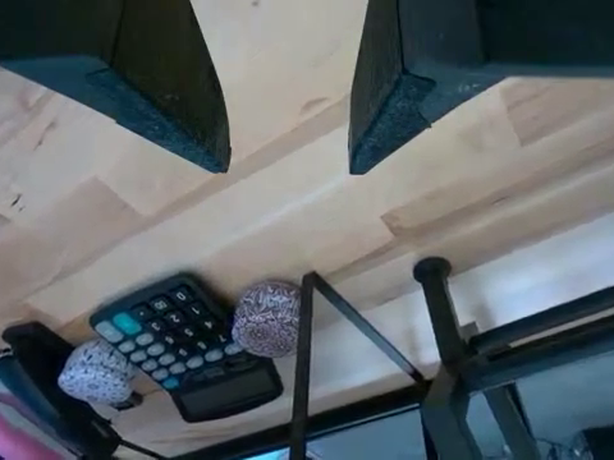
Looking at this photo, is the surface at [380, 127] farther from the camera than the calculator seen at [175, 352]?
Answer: No
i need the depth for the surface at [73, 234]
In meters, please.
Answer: 0.320 meters
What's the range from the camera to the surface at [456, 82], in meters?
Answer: 0.059 meters
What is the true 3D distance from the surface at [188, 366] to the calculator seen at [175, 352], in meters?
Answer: 0.018 meters
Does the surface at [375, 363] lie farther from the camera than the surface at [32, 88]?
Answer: Yes
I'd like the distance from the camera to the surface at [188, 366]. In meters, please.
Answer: 0.381 meters
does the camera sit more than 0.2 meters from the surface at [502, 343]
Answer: Yes
